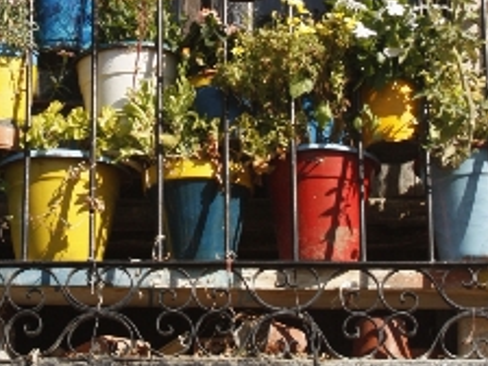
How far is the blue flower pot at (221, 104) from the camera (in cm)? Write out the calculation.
Edge pixels: (194, 108), (244, 108)
True span ~ 12.6 cm
Span in pixels = 244 - 194 = 50 px
Focal length ~ 2220 px
Distance from the camera = focal length * true span / span in pixels = 2220 * 12.6 / 50 = 559.4 cm
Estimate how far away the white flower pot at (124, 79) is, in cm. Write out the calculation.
Edge pixels: (78, 85), (175, 63)
True span ~ 25.4 cm
Span in pixels = sqrt((175 - 78)**2 + (85 - 63)**2) = 99 px
Distance from the camera = focal length * true span / span in pixels = 2220 * 25.4 / 99 = 569.6 cm
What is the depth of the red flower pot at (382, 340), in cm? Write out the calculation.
Edge pixels: (352, 339), (409, 339)
True span ~ 13.9 cm
Span in pixels = 409 - 352 = 57 px
Distance from the camera = focal length * true span / span in pixels = 2220 * 13.9 / 57 = 541.4 cm
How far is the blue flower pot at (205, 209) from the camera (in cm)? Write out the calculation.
Edge pixels: (199, 159), (199, 261)
True span ~ 25.0 cm
Span in pixels = 261 - 159 = 102 px
Distance from the camera = focal length * true span / span in pixels = 2220 * 25.0 / 102 = 544.1 cm
